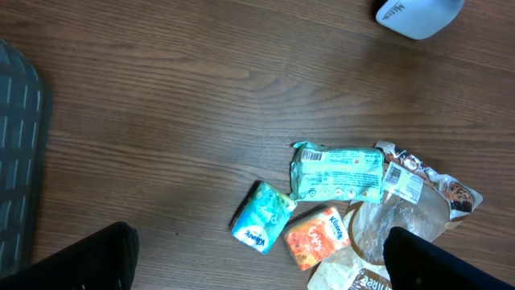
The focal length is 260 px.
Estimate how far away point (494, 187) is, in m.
0.405
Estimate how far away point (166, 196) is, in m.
0.320
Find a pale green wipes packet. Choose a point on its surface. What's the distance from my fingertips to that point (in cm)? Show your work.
Where the fingertips would meet: at (255, 238), depth ≈ 9.5 cm
Pale green wipes packet: at (336, 174), depth ≈ 33.1 cm
Forward = object depth − fingertip depth = 33.1 − 9.5 = 23.6 cm
Right of the fingertips ≈ 10.0 cm
Down from the fingertips ≈ 0.3 cm
Distance = √(forward² + right² + down²) = √(23.6² + 10.0² + 0.3²) = 25.6 cm
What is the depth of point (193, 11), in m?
0.332
